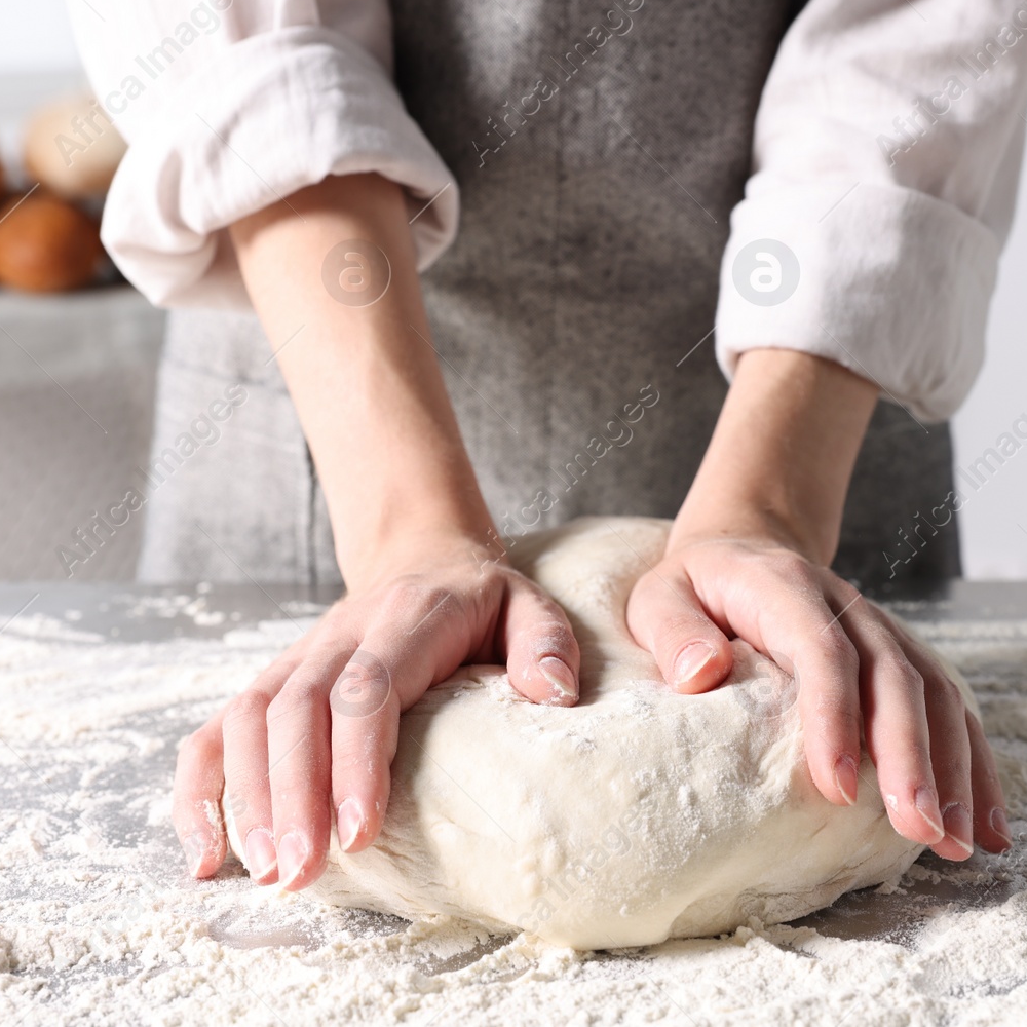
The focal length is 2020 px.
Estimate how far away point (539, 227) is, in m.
1.075
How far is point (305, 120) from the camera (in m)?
0.923
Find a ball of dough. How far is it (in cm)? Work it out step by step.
Position in the image: (608, 788)
Opposite edges: (227, 821), (878, 794)
Apparent span = √((878 - 227)² + (821 - 794)²) = 652 px
Actual span ≈ 24.5 cm
Depth = focal length × actual span / apparent span = 2020 × 24.5 / 652 = 75.9 cm
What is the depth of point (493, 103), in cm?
106.0
